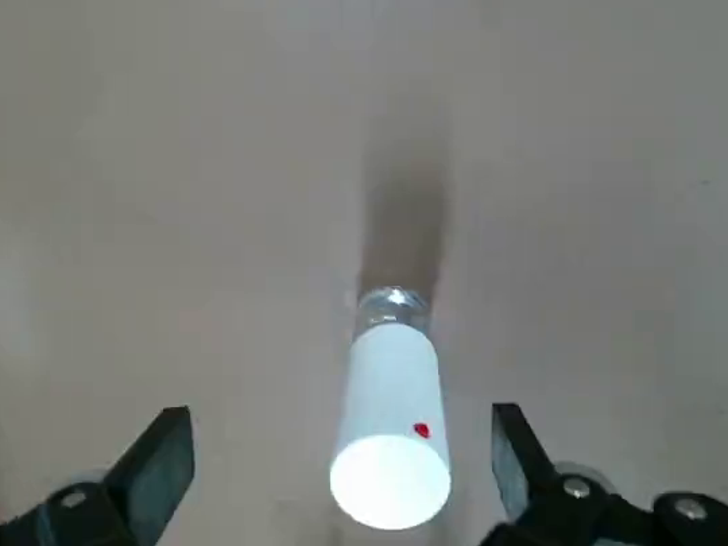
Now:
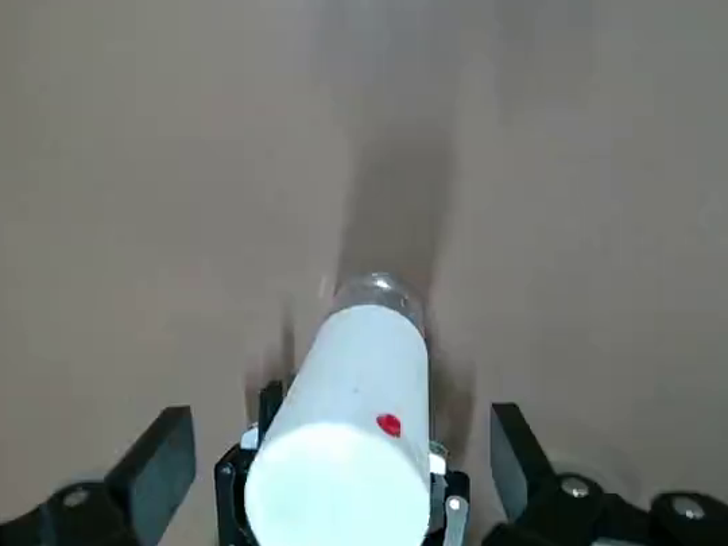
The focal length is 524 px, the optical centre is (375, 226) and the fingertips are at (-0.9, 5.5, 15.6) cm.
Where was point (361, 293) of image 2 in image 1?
[383, 309]
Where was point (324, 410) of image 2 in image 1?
[373, 424]
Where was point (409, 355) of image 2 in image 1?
[427, 366]
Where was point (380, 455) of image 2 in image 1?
[419, 455]
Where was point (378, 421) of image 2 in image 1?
[414, 428]
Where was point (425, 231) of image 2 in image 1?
[429, 248]
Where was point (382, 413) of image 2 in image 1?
[416, 421]
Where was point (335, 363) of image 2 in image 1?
[377, 381]
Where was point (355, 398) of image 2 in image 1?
[394, 411]
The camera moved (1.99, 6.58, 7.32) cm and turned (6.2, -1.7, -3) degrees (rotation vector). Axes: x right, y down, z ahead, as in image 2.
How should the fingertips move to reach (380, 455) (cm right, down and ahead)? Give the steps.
In image 1: (419, 455)
Lens distortion: small
Corrected for the turn = (419, 455) rotated by (-6.2, 1.7, 3) degrees = (423, 529)
Parallax in y = 529 − 455 = 74 px
Pixels from centre = 529 − 226 = 303 px
Depth = (focal length × move down − pixels from centre × move ahead) ÷ parallax = (524 × 6.58 − 303 × 7.32) ÷ 74 = (3447.92 − 2217.96) ÷ 74 = 1229.96 ÷ 74 = 16.6 cm
Right of the camera = (x − centre x) × depth ÷ focal length = (380 − 375) × 16.6 ÷ 524 = 0.2 cm
Down from the camera = (y − centre y) × depth ÷ focal length = (455 − 226) × 16.6 ÷ 524 = 7.3 cm
Offset = (right, down, depth) − fingertips = (0.2, 7.3, 16.6) − (-0.9, 5.5, 15.6) = (1.1, 1.8, 1.0) cm
Would the fingertips close on that exact spot? no
